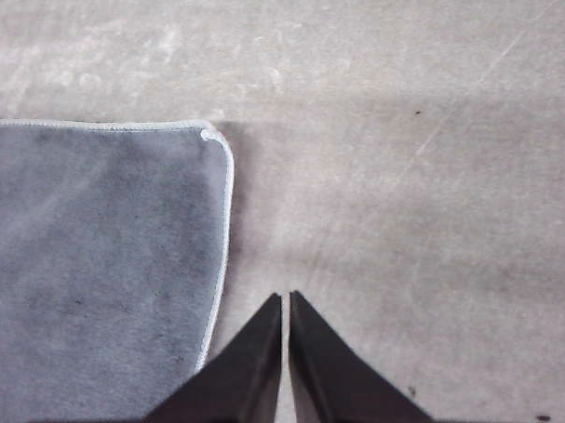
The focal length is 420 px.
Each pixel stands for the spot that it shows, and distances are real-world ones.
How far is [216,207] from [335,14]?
0.475ft

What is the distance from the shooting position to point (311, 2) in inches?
10.90

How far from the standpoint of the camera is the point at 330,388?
7.6 centimetres

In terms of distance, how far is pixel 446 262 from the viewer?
8.11 inches

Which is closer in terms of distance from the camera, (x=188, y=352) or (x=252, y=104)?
(x=188, y=352)

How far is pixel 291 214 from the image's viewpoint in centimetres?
23.8

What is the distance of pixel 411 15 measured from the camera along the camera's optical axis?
251mm

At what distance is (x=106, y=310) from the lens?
25.7 cm

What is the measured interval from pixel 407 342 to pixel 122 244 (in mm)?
178

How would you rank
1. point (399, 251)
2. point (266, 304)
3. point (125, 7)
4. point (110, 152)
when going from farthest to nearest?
1. point (125, 7)
2. point (110, 152)
3. point (399, 251)
4. point (266, 304)

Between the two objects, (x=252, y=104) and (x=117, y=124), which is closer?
(x=252, y=104)

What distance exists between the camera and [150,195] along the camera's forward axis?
27.2 centimetres

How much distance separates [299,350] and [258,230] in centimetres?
15.0

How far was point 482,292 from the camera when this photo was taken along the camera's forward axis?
19.8 cm

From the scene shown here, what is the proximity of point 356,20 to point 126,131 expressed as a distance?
6.71 inches

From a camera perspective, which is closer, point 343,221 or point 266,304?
point 266,304

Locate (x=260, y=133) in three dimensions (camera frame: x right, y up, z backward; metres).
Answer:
(-0.014, 0.049, -0.260)

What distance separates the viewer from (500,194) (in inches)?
8.16

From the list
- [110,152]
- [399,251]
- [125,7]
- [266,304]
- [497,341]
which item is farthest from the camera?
[125,7]

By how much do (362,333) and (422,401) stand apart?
3.9 centimetres

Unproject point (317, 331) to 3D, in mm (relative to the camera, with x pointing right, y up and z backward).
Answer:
(8, -28, -99)

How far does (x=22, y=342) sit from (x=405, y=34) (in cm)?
30.0

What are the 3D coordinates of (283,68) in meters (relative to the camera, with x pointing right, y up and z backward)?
(0.001, 0.092, -0.269)
